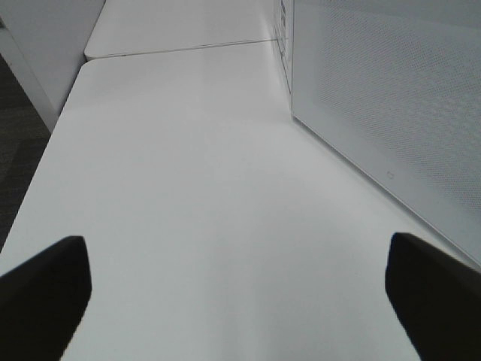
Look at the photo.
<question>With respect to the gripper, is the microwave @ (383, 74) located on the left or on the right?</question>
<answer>right</answer>
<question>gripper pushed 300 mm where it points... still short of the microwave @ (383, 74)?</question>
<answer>no</answer>
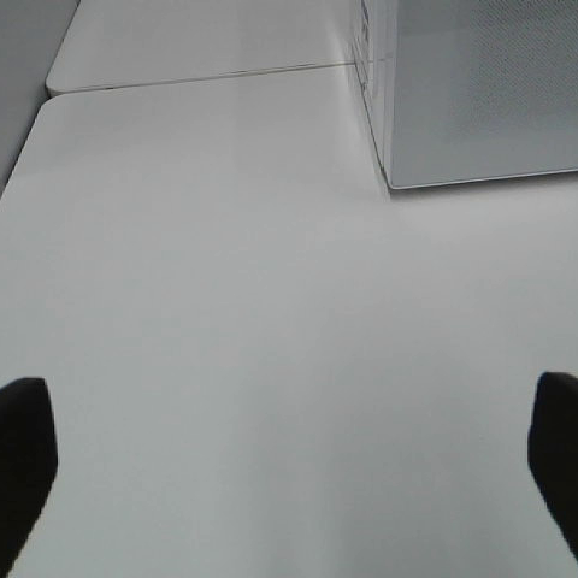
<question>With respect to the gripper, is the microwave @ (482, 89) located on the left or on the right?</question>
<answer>right</answer>
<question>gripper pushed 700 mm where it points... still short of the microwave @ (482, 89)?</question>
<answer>no</answer>
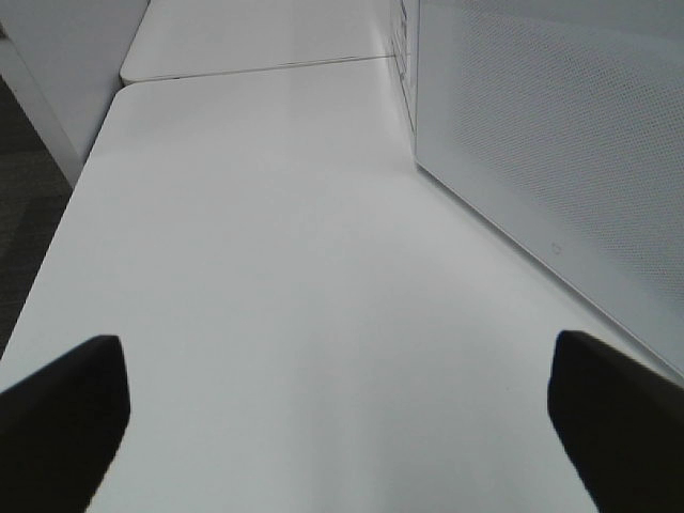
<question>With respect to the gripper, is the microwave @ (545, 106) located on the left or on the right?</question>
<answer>right</answer>
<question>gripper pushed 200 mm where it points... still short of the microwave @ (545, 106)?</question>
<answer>yes</answer>
